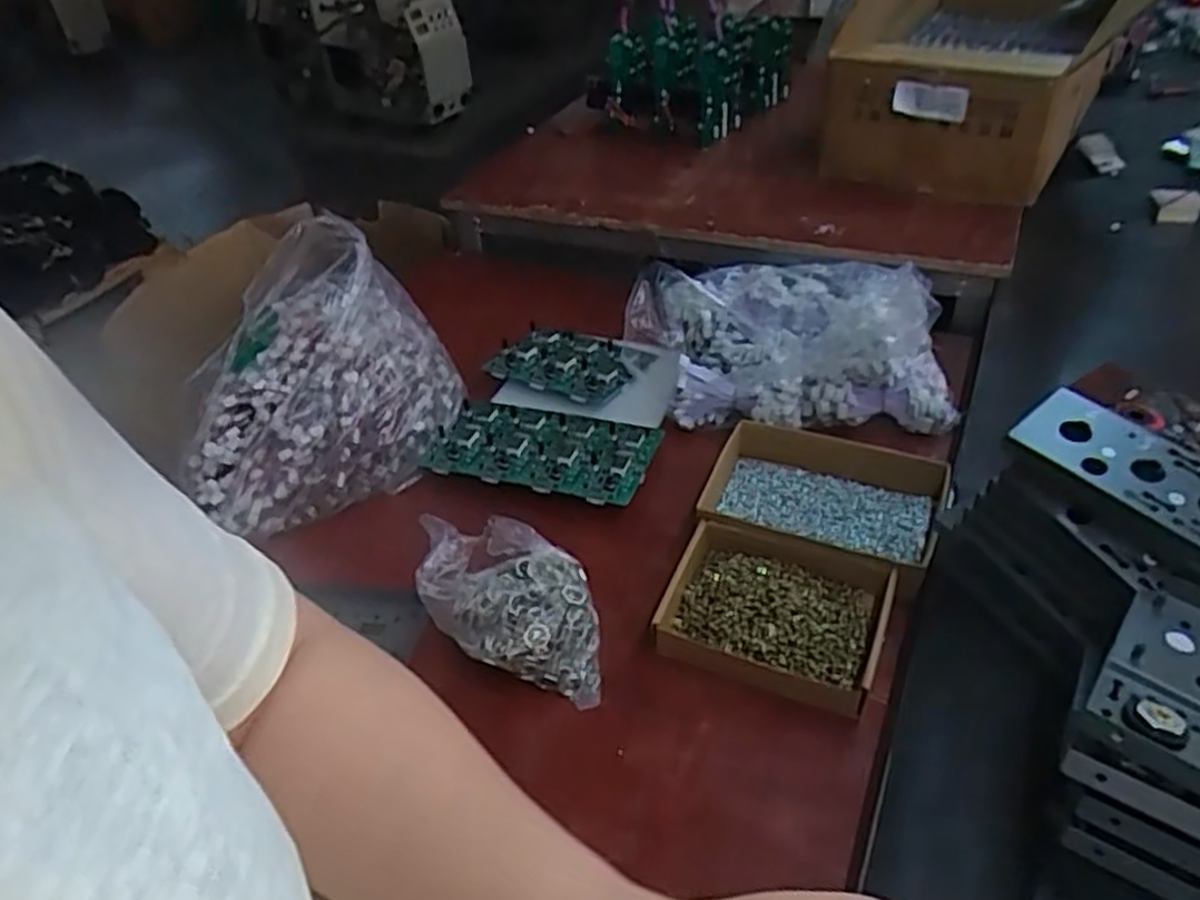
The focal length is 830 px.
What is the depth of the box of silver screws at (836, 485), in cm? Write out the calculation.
Opposite edges: (717, 459), (934, 515)
Actual size: about 21.6 cm
Size in pixels = sqrt((934 - 717)^2 + (515 - 459)^2) = 224 px
Distance = focal length * actual size / size in pixels = 830 * 21.6 / 224 = 80.0 cm
